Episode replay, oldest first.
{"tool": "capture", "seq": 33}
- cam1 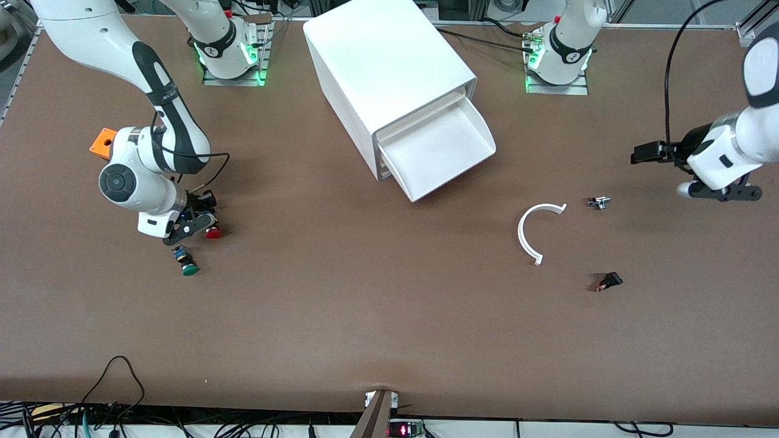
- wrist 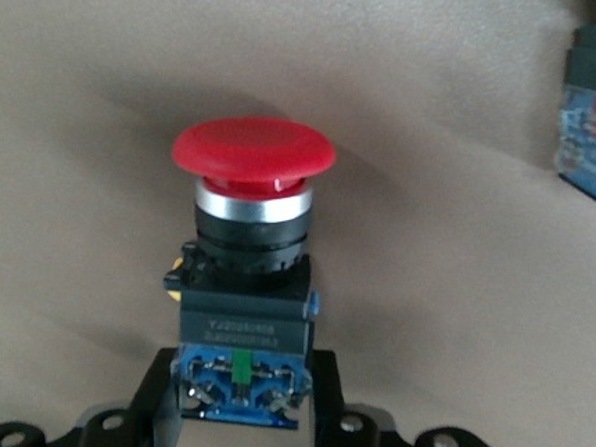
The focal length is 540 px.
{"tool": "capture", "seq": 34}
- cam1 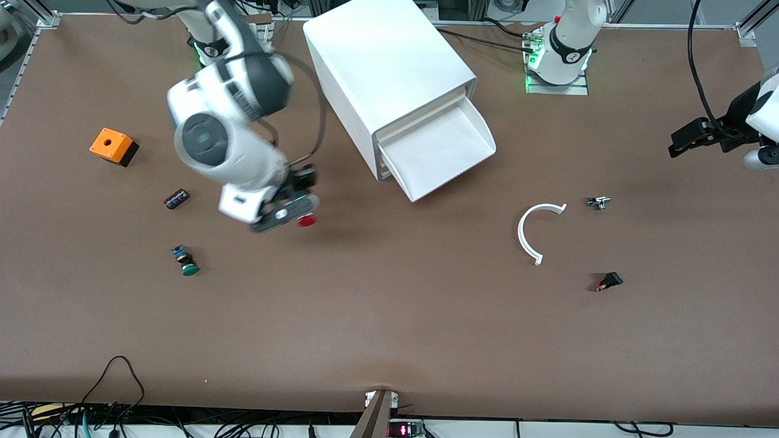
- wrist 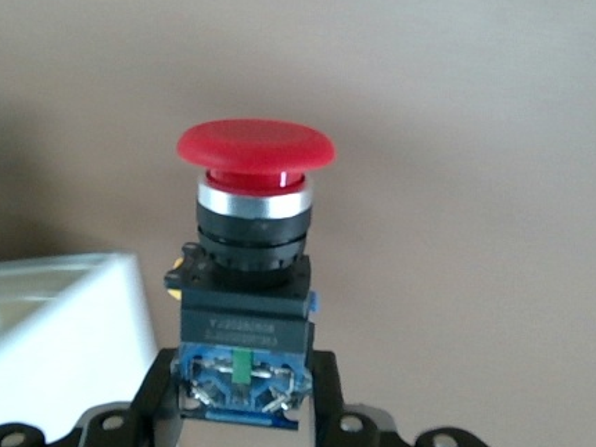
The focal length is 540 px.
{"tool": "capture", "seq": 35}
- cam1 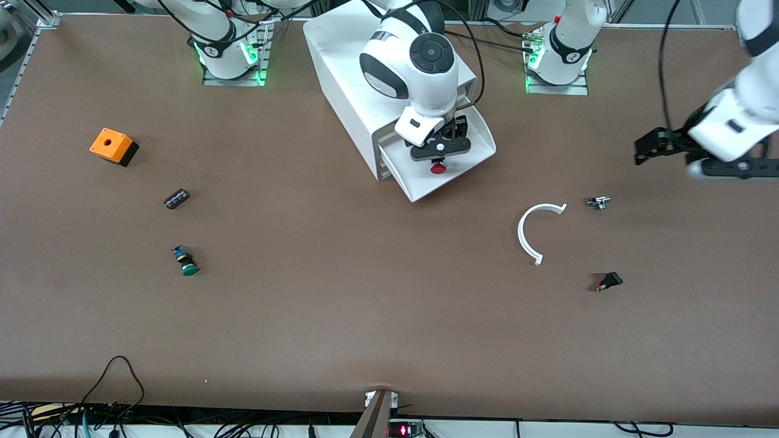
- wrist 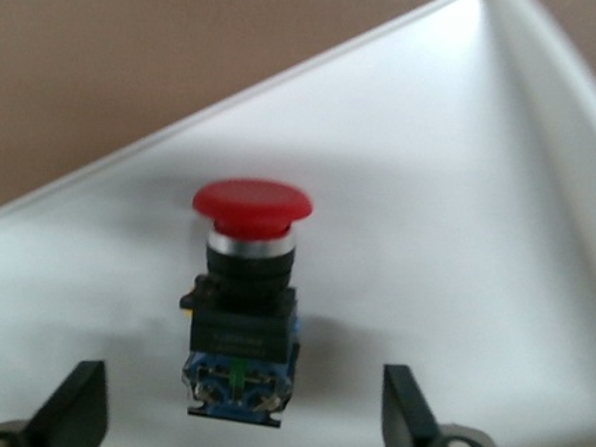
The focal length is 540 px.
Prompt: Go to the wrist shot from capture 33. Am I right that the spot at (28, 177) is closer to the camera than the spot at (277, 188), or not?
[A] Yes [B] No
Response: B

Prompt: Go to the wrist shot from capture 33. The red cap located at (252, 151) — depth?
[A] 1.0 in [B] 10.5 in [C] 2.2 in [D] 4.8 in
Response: D

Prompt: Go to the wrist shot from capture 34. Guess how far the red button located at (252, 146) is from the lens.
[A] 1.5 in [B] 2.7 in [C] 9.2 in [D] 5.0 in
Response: D

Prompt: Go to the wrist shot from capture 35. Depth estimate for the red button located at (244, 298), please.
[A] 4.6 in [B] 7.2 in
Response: B

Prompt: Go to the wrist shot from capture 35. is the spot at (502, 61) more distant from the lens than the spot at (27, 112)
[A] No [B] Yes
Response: A

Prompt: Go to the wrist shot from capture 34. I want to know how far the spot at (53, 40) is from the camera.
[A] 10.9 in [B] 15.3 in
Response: B

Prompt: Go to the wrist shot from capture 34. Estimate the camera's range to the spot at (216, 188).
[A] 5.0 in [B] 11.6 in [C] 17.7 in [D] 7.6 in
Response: A

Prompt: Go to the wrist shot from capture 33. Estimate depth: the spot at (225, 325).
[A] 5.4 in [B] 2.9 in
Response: A

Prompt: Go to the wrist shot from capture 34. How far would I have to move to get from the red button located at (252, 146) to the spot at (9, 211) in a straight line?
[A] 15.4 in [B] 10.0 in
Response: A

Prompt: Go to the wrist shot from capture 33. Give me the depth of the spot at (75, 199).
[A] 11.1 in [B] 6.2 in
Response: B

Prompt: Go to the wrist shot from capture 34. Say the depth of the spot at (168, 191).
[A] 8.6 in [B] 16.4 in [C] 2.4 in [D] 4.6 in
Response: B

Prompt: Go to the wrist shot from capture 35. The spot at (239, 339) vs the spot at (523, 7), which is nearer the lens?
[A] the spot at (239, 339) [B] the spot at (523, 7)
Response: A

